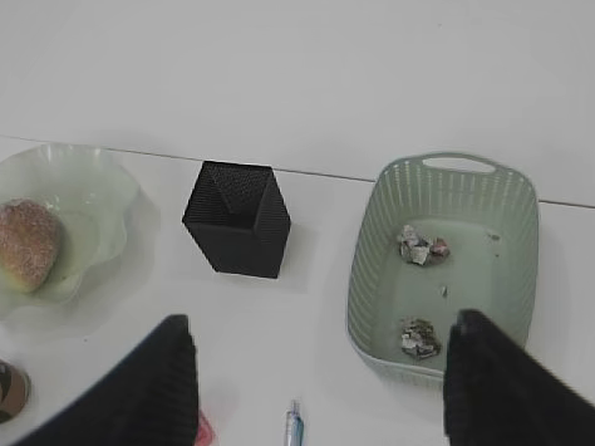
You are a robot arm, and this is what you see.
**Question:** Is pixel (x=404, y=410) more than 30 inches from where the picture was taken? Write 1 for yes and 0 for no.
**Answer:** 0

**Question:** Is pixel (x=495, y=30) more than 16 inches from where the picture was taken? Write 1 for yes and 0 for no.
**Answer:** 1

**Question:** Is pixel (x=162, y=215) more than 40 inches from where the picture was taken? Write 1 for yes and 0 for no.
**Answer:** 0

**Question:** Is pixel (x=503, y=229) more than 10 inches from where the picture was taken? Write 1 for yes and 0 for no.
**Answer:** 1

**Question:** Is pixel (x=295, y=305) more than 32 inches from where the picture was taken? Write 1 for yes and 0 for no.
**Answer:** 0

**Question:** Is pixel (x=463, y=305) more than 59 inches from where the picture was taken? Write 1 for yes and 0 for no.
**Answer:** 0

